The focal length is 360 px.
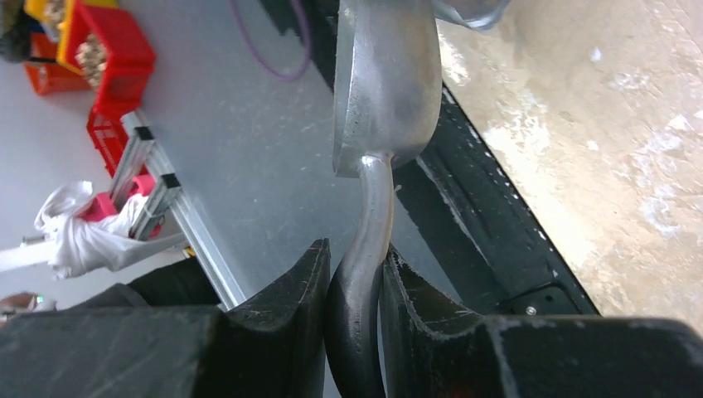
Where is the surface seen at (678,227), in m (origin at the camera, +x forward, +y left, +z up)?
(0.276, -0.249, -0.018)

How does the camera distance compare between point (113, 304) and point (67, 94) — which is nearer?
point (113, 304)

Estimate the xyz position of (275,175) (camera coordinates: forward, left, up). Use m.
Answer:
(0.516, 0.118, 0.041)

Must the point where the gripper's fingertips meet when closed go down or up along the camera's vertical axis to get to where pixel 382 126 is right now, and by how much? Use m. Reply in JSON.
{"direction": "up", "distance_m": 0.054}

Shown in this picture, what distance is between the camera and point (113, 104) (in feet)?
2.084

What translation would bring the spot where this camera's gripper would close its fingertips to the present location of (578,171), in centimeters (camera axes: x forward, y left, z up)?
(15.7, -19.0, 5.4)

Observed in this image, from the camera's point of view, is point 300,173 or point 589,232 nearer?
point 589,232

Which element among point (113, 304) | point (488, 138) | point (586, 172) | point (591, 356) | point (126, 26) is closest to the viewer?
point (591, 356)

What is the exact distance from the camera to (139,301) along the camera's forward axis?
0.892m

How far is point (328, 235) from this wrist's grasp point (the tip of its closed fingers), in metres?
0.342

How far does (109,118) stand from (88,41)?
0.132 m

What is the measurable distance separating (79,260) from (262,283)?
0.475 meters

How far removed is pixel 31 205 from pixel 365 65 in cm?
244.3

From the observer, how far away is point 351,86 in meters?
0.124

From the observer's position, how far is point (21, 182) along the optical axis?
188.2 cm

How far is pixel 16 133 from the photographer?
6.524ft

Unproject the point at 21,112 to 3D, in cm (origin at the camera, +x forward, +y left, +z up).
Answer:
(206.7, 195.3, 53.2)

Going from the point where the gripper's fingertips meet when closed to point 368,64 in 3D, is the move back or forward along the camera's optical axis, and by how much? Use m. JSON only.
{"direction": "back", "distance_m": 0.025}

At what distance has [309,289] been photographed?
93mm

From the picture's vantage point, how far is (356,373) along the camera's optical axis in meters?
0.099

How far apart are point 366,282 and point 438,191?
11.00 inches

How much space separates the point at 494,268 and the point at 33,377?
0.378 metres

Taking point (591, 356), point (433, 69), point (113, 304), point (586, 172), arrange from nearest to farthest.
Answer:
point (591, 356) → point (433, 69) → point (586, 172) → point (113, 304)

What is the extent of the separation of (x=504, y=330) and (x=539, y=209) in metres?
0.337

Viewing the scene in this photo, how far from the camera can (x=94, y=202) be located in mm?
827

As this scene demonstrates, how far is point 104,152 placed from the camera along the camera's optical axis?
2.357 meters
